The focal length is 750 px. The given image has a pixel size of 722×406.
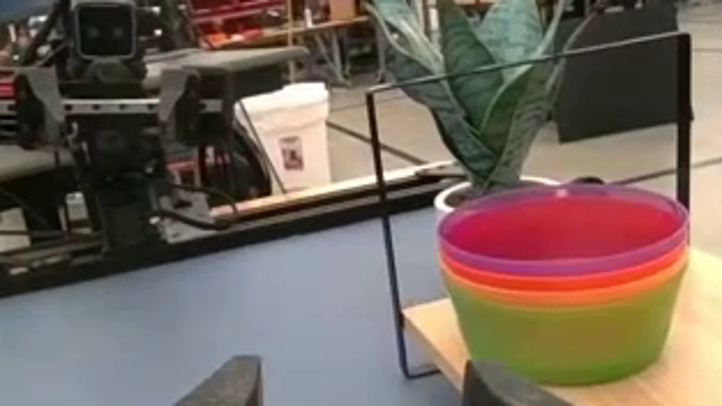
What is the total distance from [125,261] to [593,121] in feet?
11.431

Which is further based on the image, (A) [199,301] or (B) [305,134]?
(B) [305,134]

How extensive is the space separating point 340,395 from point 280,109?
2620 mm

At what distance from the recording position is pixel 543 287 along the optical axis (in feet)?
1.137

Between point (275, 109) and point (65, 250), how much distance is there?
7.494ft

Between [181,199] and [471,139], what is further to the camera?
[181,199]

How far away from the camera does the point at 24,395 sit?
0.500 metres

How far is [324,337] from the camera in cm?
53.4

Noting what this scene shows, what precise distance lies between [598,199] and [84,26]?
392 millimetres

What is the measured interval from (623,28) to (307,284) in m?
3.578

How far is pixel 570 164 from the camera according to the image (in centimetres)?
358.6

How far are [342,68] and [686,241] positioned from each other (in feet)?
13.816

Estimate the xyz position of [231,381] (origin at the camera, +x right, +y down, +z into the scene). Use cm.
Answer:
(-1.7, 2.3, 9.3)

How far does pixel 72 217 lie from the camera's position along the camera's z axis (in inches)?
36.01

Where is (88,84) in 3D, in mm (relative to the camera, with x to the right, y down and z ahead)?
(-211, -92, 566)

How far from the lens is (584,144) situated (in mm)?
3880

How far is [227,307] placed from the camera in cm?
60.6

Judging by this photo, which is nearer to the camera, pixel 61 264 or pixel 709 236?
pixel 61 264

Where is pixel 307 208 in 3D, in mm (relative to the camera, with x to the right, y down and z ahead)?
(-61, 7, 830)

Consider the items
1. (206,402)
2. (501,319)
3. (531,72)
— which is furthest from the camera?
(531,72)

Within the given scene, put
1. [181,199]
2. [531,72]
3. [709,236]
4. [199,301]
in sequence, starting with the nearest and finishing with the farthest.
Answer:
[531,72]
[199,301]
[181,199]
[709,236]

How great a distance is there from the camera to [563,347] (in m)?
0.351

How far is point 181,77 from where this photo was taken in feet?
1.860
